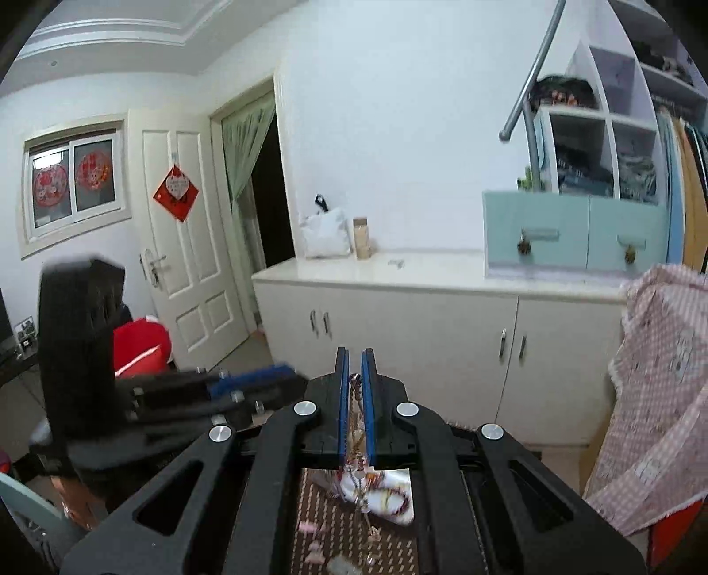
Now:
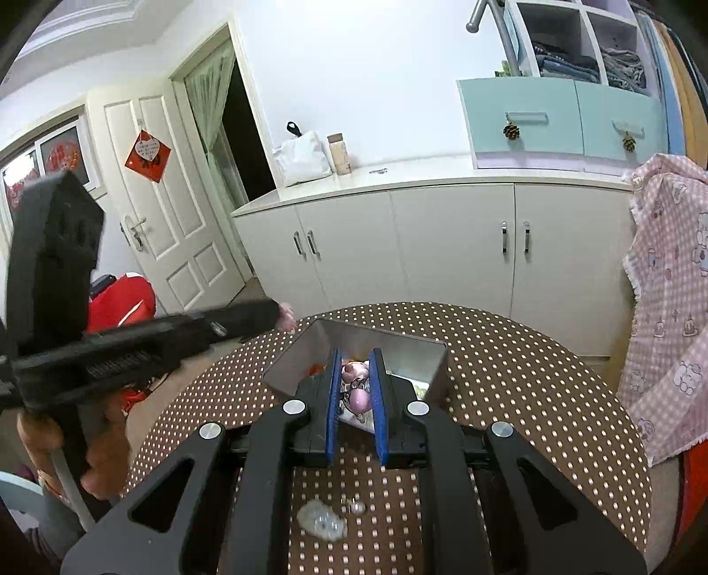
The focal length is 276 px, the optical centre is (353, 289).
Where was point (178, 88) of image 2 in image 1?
[215, 129]
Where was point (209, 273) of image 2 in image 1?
[216, 319]
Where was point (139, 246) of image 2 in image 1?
[154, 281]
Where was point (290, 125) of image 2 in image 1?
[318, 199]
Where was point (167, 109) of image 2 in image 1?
[202, 149]
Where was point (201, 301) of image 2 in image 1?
[205, 346]
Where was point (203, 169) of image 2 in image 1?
[226, 217]
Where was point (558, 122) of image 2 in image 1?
[568, 237]
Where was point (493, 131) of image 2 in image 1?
[508, 244]
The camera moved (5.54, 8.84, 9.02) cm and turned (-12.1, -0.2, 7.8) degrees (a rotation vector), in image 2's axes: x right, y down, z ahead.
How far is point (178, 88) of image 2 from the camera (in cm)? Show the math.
Match in image 1: (215, 129)
Lens distortion: too large to triangulate
Estimated depth ≈ 139.9 cm
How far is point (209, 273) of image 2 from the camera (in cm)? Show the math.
Match in image 1: (216, 319)
Lens distortion: too large to triangulate
Estimated depth ≈ 187.8 cm
